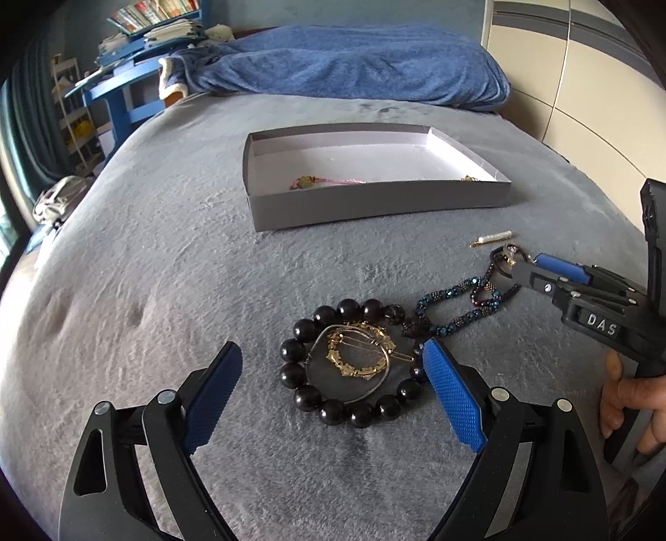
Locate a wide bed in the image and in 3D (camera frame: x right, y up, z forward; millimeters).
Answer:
(175, 258), at (-135, 15, 190)

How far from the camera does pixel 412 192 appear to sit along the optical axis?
21.3 cm

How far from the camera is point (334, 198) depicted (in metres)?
0.199

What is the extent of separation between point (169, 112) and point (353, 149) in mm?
560

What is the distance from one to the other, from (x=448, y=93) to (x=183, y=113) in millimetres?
878

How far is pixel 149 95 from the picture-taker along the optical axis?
108.7 centimetres

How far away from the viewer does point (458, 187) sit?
0.724ft

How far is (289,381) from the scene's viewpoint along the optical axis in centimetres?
12.4

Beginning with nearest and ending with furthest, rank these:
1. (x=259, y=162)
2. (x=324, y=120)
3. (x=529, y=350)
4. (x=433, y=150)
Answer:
(x=529, y=350)
(x=259, y=162)
(x=433, y=150)
(x=324, y=120)

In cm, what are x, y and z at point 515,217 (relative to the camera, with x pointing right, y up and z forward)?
(22.7, 7.1, 25.3)

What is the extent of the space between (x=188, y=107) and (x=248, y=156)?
1.785 feet

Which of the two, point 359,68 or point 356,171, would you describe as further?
point 359,68

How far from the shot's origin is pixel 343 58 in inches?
26.33

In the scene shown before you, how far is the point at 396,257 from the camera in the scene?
196mm

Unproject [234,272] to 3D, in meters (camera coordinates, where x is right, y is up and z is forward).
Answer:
(-0.074, 0.002, 0.182)

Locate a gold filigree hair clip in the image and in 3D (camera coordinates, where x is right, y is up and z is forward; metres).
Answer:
(358, 358), at (0.015, -0.048, 0.141)

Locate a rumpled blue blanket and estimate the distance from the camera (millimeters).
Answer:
(354, 62), 677 millimeters

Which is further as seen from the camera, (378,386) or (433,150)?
(433,150)

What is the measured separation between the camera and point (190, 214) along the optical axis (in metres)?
0.229

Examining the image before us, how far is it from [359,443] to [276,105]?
28.07 inches
